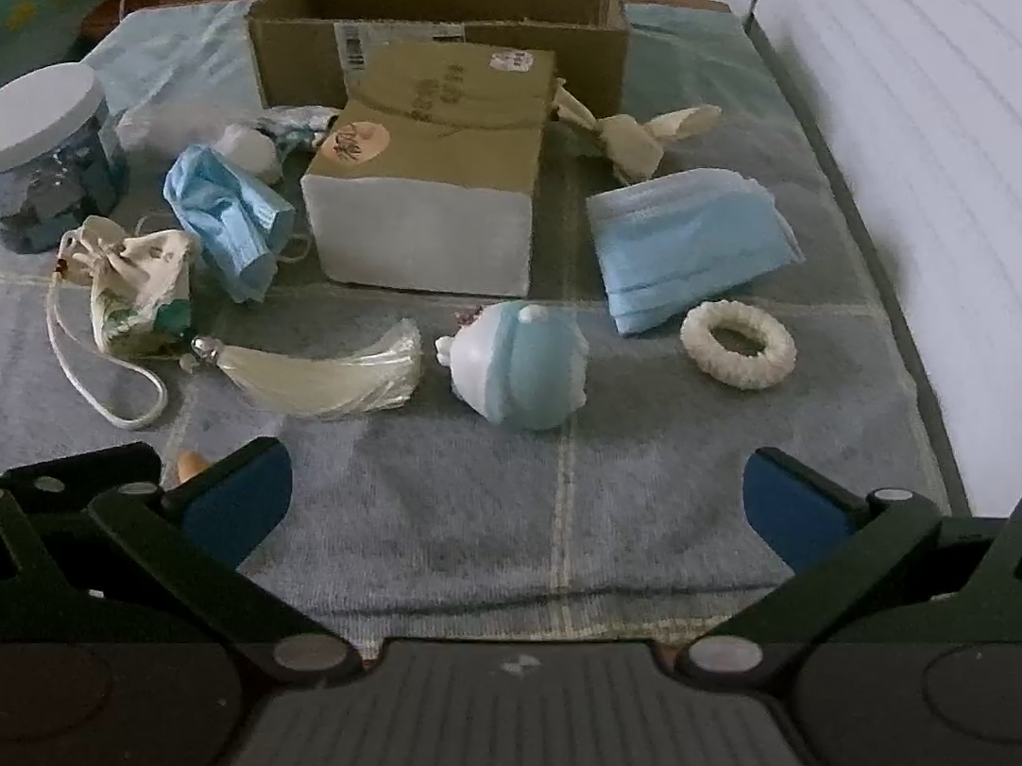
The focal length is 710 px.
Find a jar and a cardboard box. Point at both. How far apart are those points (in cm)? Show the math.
Jar: at (37, 151), depth ≈ 29.0 cm
Cardboard box: at (420, 181), depth ≈ 26.8 cm
Offset in the image plane ≈ 21.1 cm
Depth offset = 29.0 - 26.8 = 2.2 cm
Straight-line distance = sqrt(offset in the image plane^2 + depth offset^2) = sqrt(21.1^2 + 2.2^2) = 21.2 cm
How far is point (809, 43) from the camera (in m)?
0.457
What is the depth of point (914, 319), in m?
0.308
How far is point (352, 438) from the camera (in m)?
0.250
